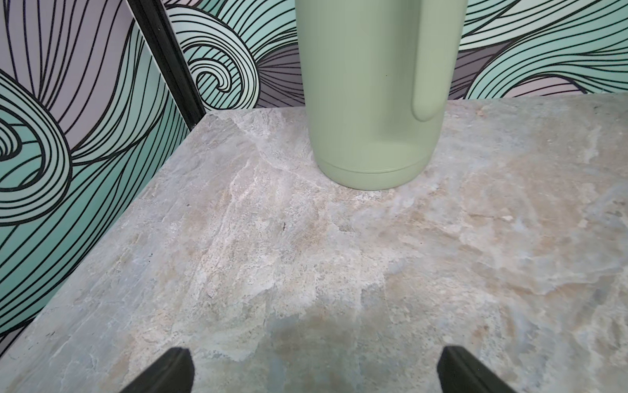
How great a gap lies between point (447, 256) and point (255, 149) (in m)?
0.254

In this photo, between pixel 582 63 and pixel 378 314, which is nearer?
pixel 378 314

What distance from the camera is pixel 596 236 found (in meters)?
0.197

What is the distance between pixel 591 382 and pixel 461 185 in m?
0.156

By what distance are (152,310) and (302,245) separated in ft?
0.422

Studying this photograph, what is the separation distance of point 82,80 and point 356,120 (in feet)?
1.024

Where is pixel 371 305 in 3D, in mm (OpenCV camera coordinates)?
(41, 73, 183)

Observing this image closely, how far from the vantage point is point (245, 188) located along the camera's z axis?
295 mm

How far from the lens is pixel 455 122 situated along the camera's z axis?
333mm

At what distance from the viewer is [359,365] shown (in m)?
0.157

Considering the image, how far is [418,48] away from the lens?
0.150 m

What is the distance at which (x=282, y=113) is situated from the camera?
1.334 ft

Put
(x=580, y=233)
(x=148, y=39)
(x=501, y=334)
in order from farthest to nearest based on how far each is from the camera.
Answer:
(x=148, y=39), (x=580, y=233), (x=501, y=334)

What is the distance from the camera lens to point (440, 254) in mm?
203

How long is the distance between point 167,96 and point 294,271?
36.1 centimetres

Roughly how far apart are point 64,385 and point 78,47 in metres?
0.314

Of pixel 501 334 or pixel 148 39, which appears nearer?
pixel 501 334

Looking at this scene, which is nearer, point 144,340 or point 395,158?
point 144,340

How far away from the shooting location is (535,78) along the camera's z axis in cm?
34.2

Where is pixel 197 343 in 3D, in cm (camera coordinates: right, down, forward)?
(-8.3, 9.8, 18.1)

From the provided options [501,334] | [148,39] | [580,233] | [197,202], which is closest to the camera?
[501,334]

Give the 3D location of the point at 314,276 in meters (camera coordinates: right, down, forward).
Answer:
(0.000, 0.060, 0.205)

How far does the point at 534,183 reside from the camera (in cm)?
24.1
